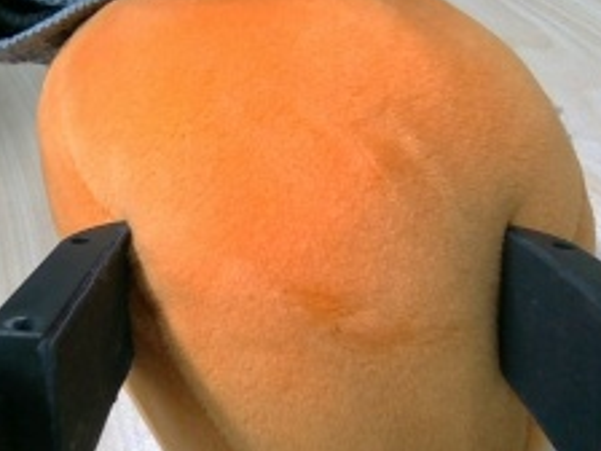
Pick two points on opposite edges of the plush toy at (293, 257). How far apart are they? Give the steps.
Actual size ≈ 8.1 cm
Edge pixels: (134, 326), (569, 140)
Apparent size = √((569 − 134)² + (326 − 140)²) = 473 px
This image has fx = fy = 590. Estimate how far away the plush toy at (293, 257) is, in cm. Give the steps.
Distance from the camera = focal length × actual size ÷ apparent size = 590 × 8.1 ÷ 473 = 10.1 cm
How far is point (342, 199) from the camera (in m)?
0.10
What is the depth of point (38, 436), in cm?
6.5
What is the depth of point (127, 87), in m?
0.12
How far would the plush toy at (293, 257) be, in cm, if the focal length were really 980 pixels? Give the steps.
Distance from the camera = focal length × actual size ÷ apparent size = 980 × 8.1 ÷ 473 = 16.8 cm
